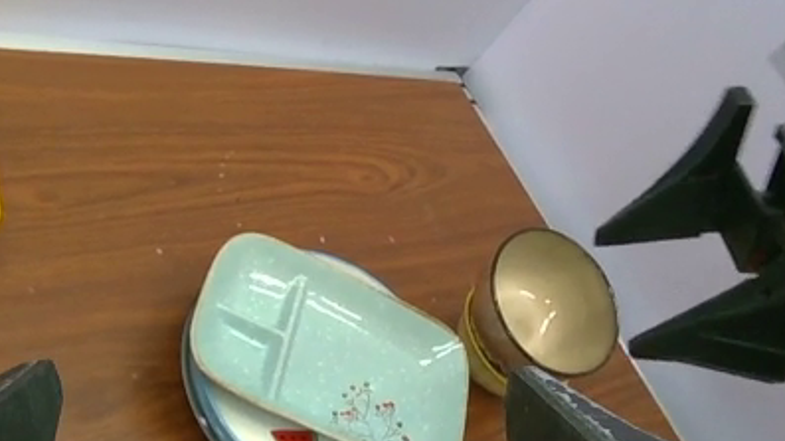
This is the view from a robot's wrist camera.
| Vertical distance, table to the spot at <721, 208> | 0.299 m. |
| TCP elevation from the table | 0.367 m. |
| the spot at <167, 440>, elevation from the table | 0.000 m. |
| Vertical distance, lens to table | 0.485 m. |
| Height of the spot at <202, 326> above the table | 0.062 m. |
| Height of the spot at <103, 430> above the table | 0.000 m. |
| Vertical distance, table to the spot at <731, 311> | 0.303 m. |
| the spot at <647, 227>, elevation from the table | 0.264 m. |
